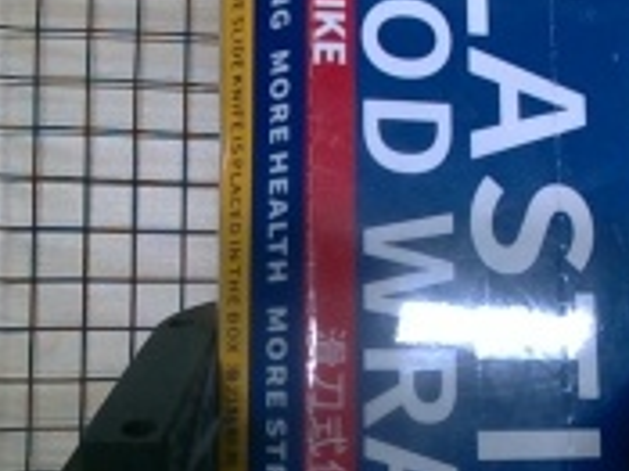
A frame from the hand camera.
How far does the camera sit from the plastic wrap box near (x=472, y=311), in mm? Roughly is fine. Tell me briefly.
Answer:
About 79 millimeters from the camera.
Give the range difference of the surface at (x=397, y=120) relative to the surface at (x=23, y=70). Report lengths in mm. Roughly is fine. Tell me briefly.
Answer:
-127 millimeters.
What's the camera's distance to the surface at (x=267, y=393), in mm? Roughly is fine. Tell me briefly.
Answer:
Its depth is about 78 millimeters.
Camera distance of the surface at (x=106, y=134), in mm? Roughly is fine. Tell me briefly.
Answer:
Approximately 211 millimeters.
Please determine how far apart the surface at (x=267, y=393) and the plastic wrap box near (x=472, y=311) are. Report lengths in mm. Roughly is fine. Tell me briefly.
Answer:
23 millimeters
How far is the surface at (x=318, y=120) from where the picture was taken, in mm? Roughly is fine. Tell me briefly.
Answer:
Approximately 83 millimeters.
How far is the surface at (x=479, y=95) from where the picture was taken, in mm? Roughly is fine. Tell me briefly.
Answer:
The depth is 85 millimeters.
